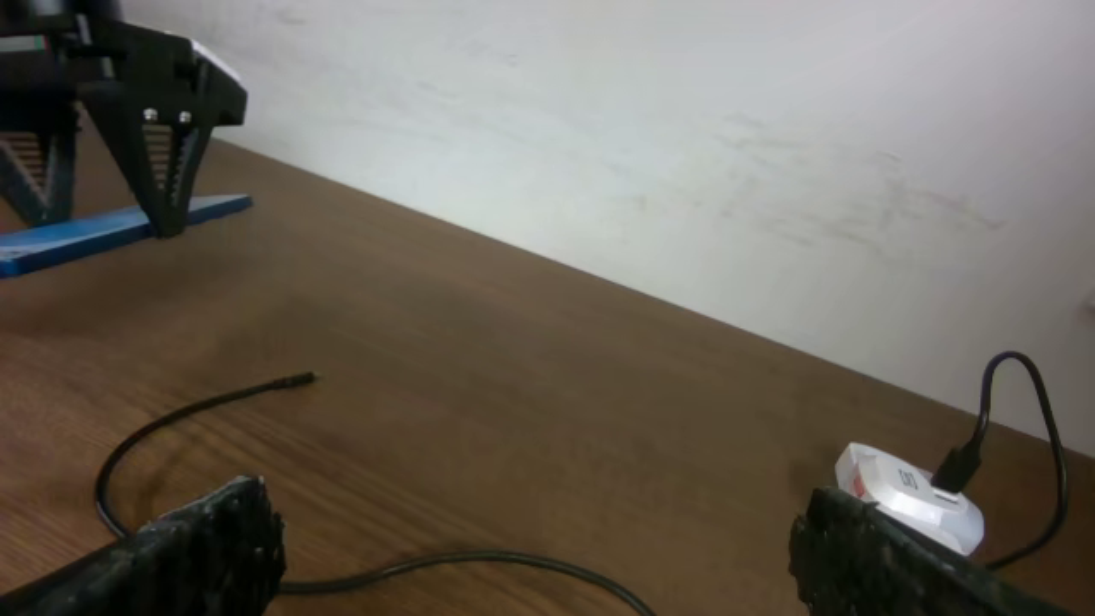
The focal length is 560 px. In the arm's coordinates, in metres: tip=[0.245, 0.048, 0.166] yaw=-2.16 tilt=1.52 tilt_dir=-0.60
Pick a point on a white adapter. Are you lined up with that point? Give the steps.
White adapter: at (880, 478)
Where the gripper would land if lowered straight down: below the image
Gap right in the image ≈ 0.237 m
Gap up in the image ≈ 0.181 m
Image right, in the arm's axes = (cos(yaw), sin(yaw)) = (cos(-2.16), sin(-2.16)) = (-0.556, -0.831)
Image up, in the arm's axes = (-sin(yaw), cos(yaw)) = (0.831, -0.556)
Move = gap right × image right + gap up × image up = 0.237 × (-0.556, -0.831) + 0.181 × (0.831, -0.556) = (0.019, -0.298) m
Target = tip + move = (0.245, 0.048) + (0.019, -0.298) = (0.264, -0.250) m
Length of the move = √(0.019² + (-0.298)²) = 0.299 m
Lined up (within 0.02 m)? 0.299 ≥ 0.02, so no
